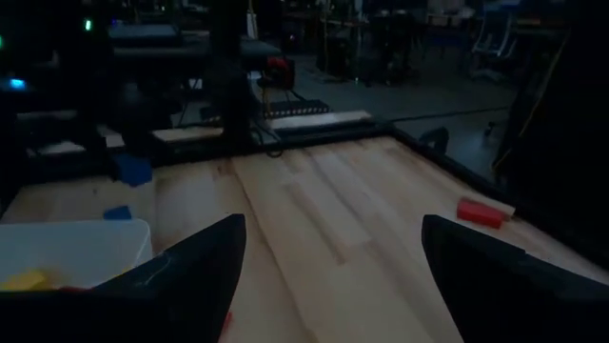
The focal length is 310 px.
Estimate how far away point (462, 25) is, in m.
4.831
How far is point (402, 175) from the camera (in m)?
0.588
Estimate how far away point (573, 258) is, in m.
0.412
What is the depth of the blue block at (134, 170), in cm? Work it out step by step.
Real size ≈ 4.3 cm
Opposite edges: (130, 156), (139, 185)
Size in the image = √((139 − 130)² + (185 − 156)²) = 30 px
Depth = focal length × real size / size in the image = 310 × 4.3 / 30 = 44.4 cm
